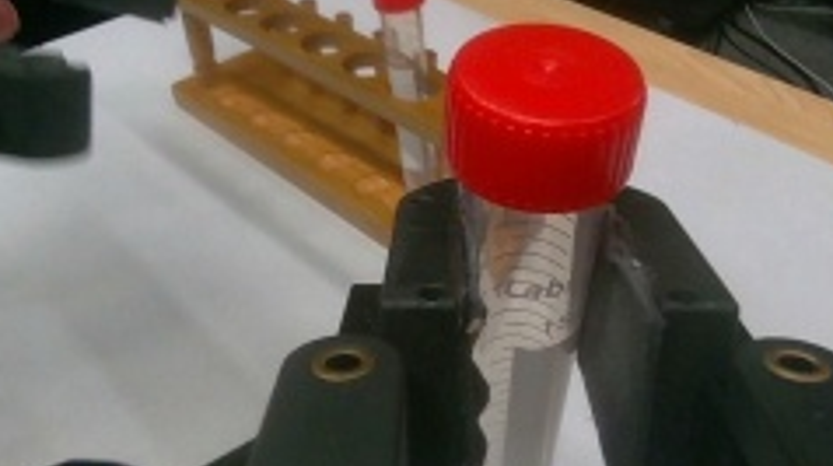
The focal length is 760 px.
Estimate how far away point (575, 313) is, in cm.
8.6
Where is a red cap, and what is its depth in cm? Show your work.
Location: (547, 89)
Opposite edges: (450, 113), (639, 125)
Span in pixels = sqrt((639 - 450)^2 + (125 - 113)^2) = 189 px
Actual span ≈ 1.6 cm
Depth = focal length * actual span / span in pixels = 760 * 1.6 / 189 = 6.4 cm
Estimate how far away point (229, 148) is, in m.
0.436
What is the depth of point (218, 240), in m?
0.376
